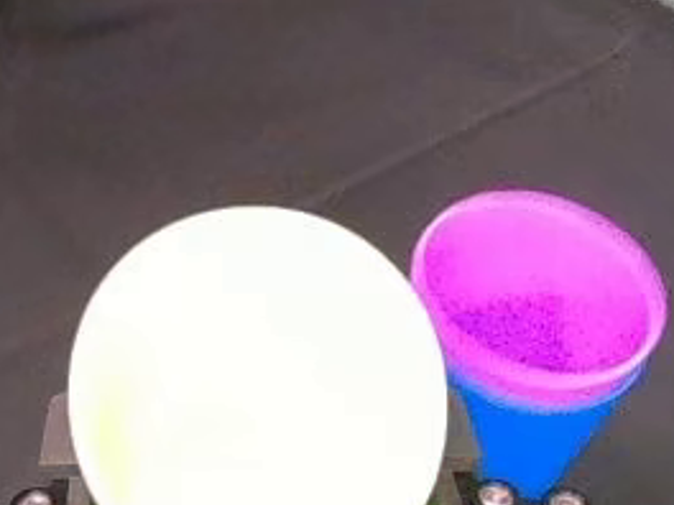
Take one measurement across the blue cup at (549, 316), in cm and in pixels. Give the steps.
Actual size ≈ 6.9 cm
Edge pixels: (505, 192), (592, 437)
Size in pixels = √((592 - 505)² + (437 - 192)²) = 260 px
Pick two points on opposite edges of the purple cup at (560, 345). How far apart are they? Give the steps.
Actual size ≈ 6.8 cm
Edge pixels: (503, 192), (593, 431)
Size in pixels = √((593 - 503)² + (431 - 192)²) = 255 px
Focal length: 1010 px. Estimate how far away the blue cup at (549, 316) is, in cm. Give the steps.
Distance from the camera = focal length × actual size / size in pixels = 1010 × 6.9 / 260 = 26.8 cm
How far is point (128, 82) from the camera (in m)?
0.48
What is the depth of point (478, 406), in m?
0.26
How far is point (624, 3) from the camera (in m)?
0.53
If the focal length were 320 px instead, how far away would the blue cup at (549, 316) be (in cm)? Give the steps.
Distance from the camera = focal length × actual size / size in pixels = 320 × 6.9 / 260 = 8.5 cm
